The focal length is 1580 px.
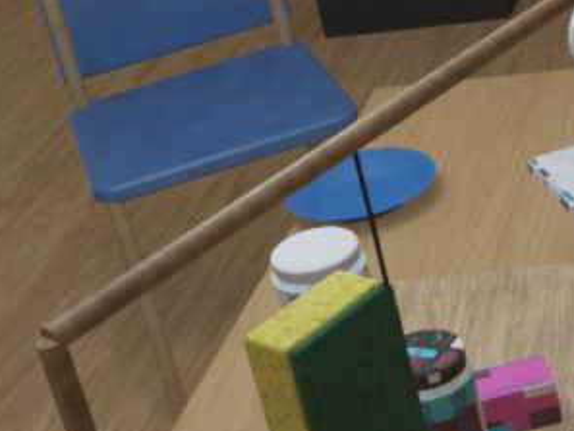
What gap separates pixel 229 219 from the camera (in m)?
0.67

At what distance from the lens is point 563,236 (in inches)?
60.20

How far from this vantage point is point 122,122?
267.7 centimetres

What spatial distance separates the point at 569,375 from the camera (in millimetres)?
1315

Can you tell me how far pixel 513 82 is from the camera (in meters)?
1.90

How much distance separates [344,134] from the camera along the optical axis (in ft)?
2.35
